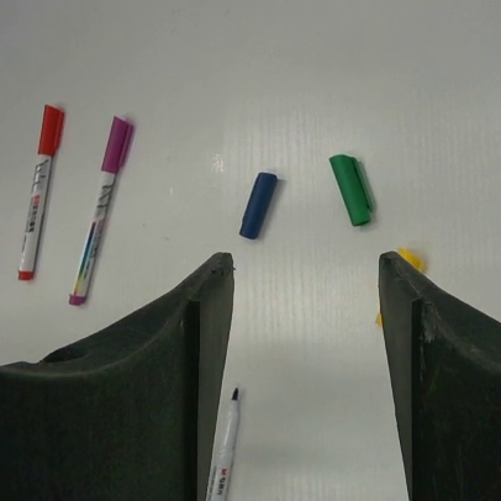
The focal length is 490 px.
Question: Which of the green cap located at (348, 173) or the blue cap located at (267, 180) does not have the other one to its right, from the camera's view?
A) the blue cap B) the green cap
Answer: B) the green cap

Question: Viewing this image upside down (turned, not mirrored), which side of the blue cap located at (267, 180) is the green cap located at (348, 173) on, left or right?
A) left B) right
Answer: A) left

